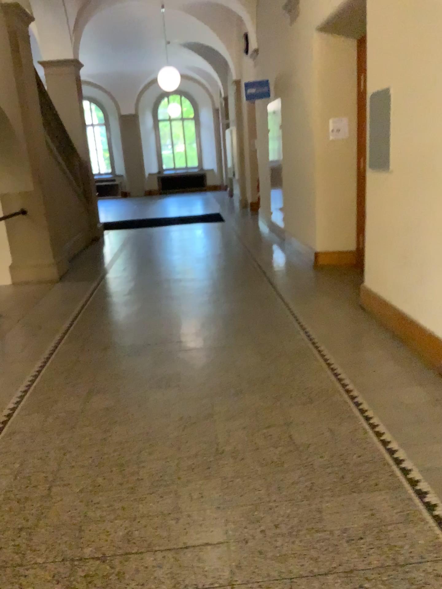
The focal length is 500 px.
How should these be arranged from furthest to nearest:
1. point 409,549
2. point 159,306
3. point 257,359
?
point 159,306 → point 257,359 → point 409,549

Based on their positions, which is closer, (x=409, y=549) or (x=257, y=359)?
(x=409, y=549)

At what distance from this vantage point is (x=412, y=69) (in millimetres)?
3234

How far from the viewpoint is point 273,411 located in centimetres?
285

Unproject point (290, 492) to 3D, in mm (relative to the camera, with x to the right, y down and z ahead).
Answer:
(307, 896, 2170)

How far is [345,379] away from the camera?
10.4 feet

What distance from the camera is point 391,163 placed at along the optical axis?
12.1 feet

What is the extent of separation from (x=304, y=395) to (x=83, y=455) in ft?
4.31

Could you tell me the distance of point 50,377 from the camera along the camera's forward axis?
11.6 feet

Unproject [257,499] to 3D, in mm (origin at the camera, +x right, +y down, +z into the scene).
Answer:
(164, 914, 2141)

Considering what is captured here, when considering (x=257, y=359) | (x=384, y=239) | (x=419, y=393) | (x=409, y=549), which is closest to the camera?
(x=409, y=549)

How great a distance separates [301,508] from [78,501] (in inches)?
38.6

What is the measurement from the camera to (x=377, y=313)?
416 cm

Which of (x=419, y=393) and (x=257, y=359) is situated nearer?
(x=419, y=393)

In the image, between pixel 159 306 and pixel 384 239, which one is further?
pixel 159 306

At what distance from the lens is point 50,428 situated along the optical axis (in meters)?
2.84

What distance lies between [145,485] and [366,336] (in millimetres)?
2252

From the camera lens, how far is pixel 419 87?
10.4 feet

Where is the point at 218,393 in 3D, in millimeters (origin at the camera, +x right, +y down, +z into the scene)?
(-8, 664, 3119)

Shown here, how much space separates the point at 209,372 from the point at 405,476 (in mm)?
1528

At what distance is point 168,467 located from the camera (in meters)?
2.40

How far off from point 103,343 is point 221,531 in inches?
93.9

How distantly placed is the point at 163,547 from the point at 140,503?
0.28 meters
